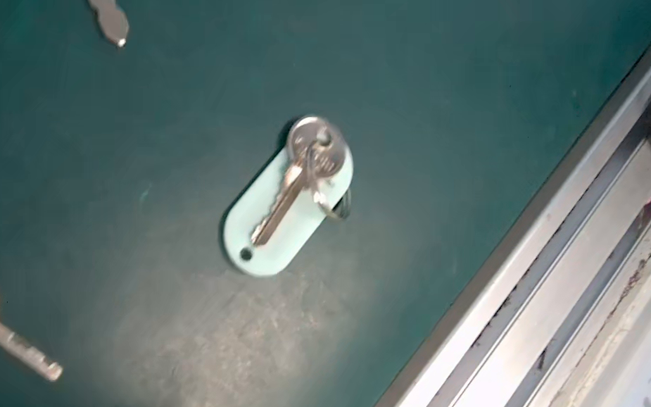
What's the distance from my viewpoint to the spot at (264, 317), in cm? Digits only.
13.8
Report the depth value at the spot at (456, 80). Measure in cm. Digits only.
18.2
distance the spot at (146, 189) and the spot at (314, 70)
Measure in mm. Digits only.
62
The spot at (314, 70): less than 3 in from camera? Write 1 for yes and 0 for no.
0
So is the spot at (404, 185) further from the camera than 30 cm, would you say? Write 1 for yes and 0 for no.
0
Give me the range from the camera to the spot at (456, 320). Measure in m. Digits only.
0.177
